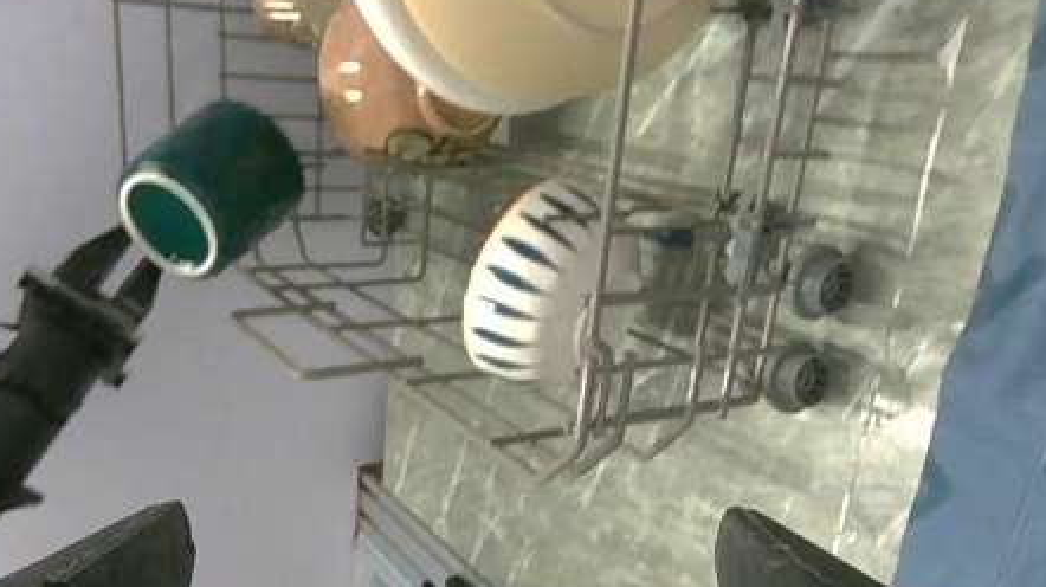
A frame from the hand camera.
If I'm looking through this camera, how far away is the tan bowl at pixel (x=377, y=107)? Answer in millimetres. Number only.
556
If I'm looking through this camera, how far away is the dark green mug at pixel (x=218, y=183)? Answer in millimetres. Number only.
552
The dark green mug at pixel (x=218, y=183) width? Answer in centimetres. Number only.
11.5
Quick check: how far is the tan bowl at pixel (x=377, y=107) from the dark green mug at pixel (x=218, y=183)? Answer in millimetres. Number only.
105
